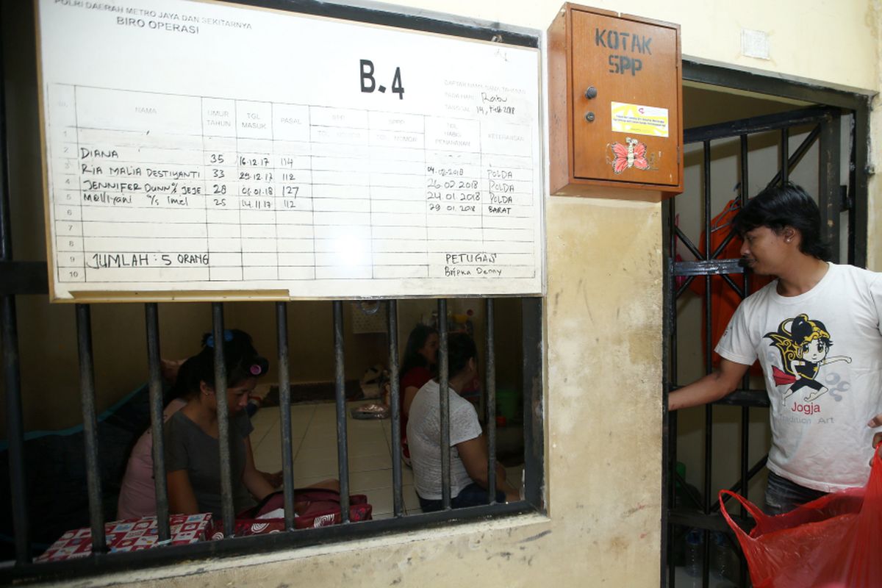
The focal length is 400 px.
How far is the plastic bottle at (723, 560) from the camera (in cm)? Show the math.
Edge pixels: (730, 537), (730, 587)
Actual span ≈ 34.0 cm
Span in the image = 587 - 537 = 50 px
Depth = focal length · actual span / span in the image = 400 · 34.0 / 50 = 272.0 cm
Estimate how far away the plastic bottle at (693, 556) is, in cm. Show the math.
Edge pixels: (693, 529), (693, 577)
Actual span ≈ 32.3 cm
Span in the image = 577 - 529 = 48 px
Depth = focal length · actual span / span in the image = 400 · 32.3 / 48 = 269.2 cm
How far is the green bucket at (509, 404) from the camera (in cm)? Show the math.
Edge pixels: (508, 386), (508, 421)
Actual span ≈ 37.4 cm
Span in the image = 421 - 386 = 35 px
Depth = focal length · actual span / span in the image = 400 · 37.4 / 35 = 427.4 cm
